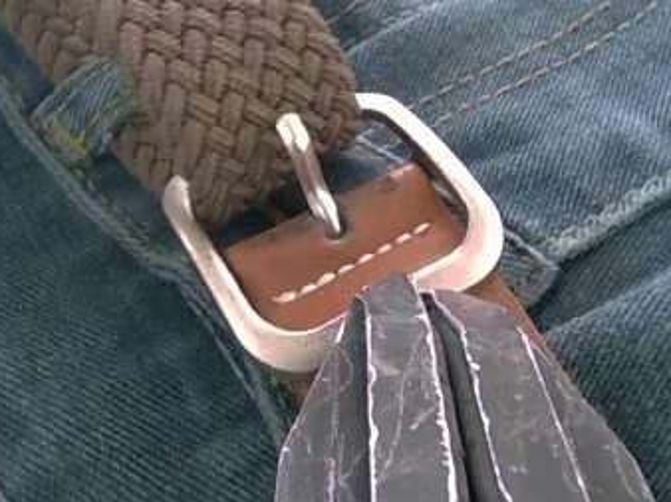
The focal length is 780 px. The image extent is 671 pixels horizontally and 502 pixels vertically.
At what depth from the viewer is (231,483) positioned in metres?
0.11

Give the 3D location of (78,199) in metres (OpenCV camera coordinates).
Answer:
(-0.043, -0.009, 0.134)

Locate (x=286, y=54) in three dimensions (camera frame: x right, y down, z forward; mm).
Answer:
(-7, -29, 115)

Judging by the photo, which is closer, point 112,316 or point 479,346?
point 479,346

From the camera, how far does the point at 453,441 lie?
0.214 ft

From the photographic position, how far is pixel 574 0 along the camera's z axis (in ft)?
0.48

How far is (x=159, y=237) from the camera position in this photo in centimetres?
12.5

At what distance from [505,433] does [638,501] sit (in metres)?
0.01

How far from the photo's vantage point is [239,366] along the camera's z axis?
0.12 metres

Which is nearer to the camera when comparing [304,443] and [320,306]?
[304,443]

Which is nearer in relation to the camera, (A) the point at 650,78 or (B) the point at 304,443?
(B) the point at 304,443

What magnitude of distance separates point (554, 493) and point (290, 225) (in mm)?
60

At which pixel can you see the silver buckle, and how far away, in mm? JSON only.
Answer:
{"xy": [481, 237], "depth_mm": 106}

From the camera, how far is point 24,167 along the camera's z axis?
0.463ft

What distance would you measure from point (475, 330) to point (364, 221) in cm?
3.3

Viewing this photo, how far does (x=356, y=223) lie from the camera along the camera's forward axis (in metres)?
0.11

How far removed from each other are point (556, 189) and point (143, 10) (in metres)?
0.07

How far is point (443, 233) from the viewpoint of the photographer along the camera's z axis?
0.11 m
